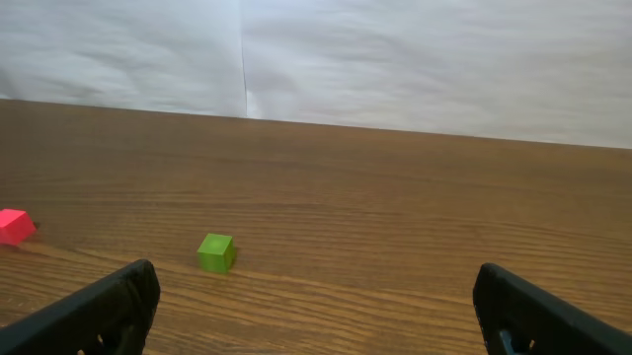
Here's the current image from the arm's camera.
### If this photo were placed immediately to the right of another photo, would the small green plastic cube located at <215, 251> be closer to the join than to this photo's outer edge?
yes

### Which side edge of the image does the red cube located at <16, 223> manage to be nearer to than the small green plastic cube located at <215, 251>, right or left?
left

